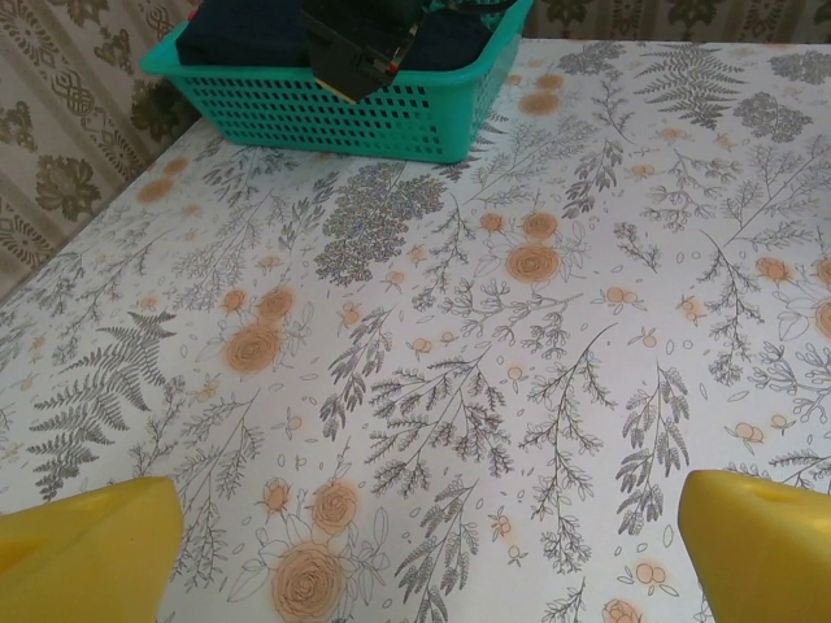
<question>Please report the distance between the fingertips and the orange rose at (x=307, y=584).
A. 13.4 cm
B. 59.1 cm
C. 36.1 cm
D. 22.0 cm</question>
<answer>D.</answer>
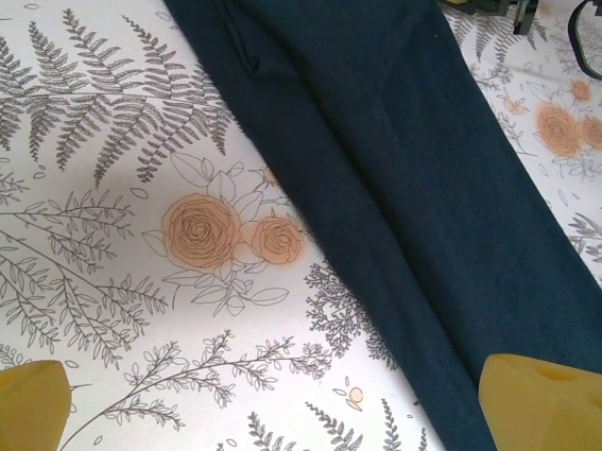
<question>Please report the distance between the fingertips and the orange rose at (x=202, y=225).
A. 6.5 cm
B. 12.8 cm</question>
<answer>B.</answer>
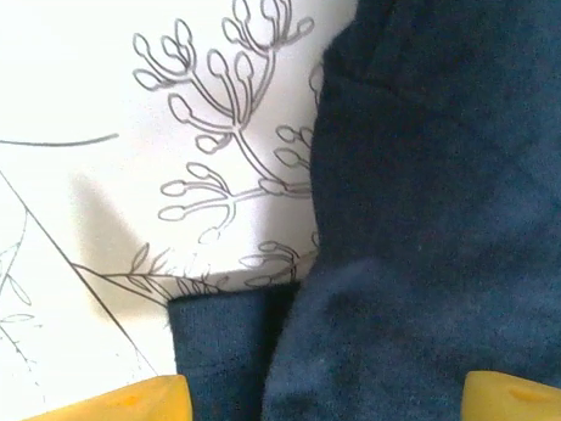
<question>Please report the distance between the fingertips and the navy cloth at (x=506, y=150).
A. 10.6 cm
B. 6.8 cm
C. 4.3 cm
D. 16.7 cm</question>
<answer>B.</answer>
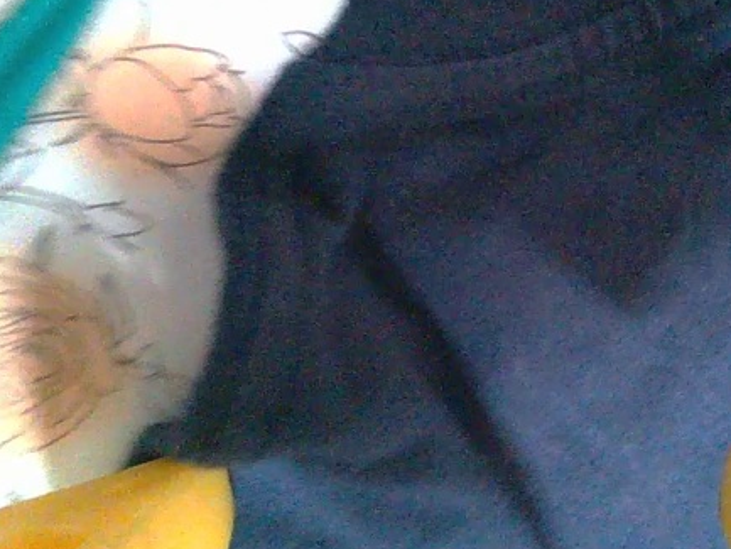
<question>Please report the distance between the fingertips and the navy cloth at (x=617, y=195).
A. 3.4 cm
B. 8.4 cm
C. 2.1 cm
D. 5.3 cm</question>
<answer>D.</answer>
